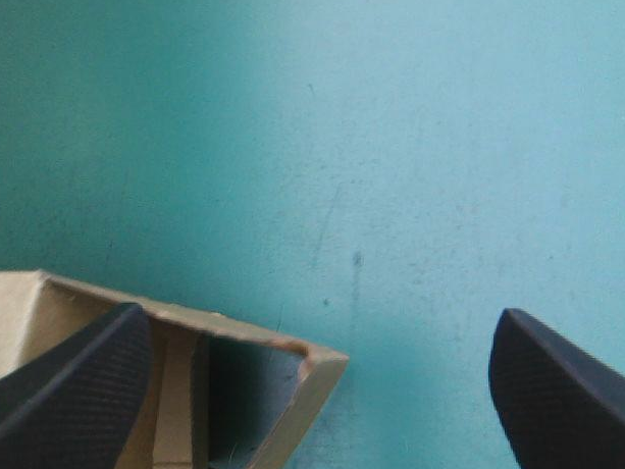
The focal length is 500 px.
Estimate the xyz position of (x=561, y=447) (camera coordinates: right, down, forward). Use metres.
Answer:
(0.045, 0.038, 0.094)

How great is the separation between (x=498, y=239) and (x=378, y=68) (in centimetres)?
15.9

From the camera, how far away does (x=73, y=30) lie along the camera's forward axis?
43.8cm

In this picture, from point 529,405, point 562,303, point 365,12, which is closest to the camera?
point 529,405

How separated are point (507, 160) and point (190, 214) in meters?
0.241

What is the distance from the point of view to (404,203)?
0.370 meters

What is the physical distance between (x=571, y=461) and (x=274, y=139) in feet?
1.096

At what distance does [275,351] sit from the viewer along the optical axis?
1.187 ft

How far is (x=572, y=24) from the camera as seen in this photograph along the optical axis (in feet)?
1.238

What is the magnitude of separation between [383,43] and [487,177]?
135 millimetres

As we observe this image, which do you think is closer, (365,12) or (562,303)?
(562,303)

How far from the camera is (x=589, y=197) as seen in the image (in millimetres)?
353

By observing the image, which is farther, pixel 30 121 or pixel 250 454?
pixel 30 121

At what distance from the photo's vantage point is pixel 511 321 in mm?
112

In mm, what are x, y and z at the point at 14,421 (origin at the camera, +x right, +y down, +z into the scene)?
(-42, 26, 73)

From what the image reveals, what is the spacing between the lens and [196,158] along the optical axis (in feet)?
1.315

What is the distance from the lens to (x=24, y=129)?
0.424m

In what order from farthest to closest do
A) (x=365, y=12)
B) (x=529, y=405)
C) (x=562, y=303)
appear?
1. (x=365, y=12)
2. (x=562, y=303)
3. (x=529, y=405)

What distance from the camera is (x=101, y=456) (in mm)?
101

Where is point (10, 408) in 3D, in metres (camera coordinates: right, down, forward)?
(-0.044, 0.026, 0.076)

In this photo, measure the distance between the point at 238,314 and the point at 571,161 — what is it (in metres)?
0.264

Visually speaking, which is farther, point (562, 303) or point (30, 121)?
point (30, 121)

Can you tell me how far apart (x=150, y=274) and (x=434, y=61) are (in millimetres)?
273
